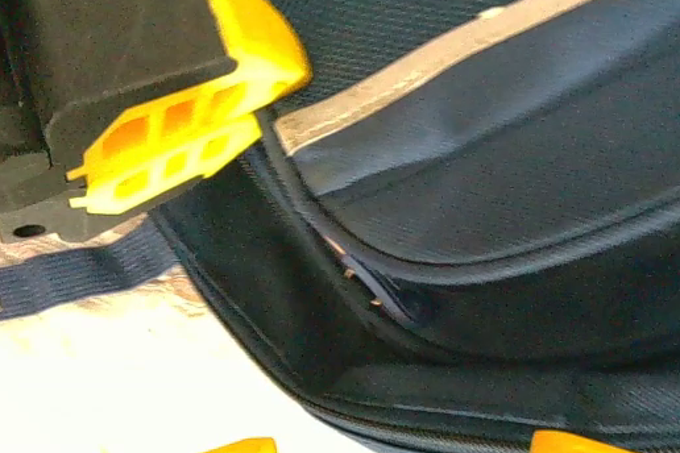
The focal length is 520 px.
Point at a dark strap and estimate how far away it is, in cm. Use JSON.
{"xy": [48, 281], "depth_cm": 22.4}
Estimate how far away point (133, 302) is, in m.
0.225
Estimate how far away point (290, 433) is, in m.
0.209
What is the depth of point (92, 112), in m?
0.079
